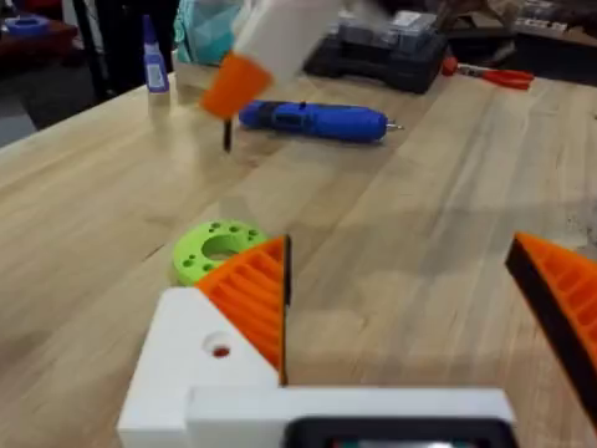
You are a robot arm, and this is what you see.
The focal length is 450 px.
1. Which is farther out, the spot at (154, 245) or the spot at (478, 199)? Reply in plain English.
I'd go with the spot at (478, 199).
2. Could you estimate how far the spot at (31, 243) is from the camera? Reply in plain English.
The camera is 17.5 in from the spot at (31, 243).
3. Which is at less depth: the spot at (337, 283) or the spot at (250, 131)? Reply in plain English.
That's the spot at (337, 283).
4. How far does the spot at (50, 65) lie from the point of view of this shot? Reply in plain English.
It's 129.5 in away.
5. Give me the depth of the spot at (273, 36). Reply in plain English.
Looks like 8.9 in.
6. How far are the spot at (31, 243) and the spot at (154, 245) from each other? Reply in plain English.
The distance is about 4.8 in.
